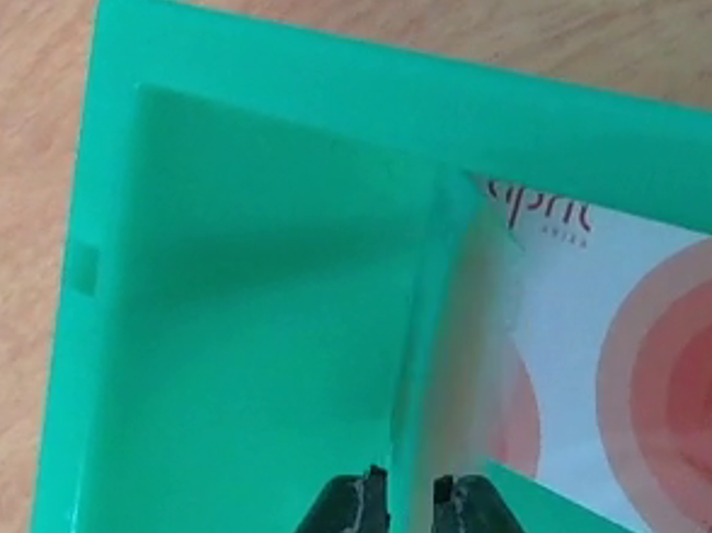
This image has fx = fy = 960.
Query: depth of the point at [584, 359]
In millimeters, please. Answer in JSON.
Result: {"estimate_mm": 160}
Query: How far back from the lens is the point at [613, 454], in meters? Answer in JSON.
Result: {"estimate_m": 0.159}
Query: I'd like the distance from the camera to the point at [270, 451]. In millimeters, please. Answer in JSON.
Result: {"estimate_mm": 156}
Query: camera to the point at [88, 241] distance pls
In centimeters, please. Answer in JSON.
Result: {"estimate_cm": 12.1}
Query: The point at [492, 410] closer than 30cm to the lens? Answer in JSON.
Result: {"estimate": true}
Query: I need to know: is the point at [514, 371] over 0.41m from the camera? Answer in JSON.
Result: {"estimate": false}
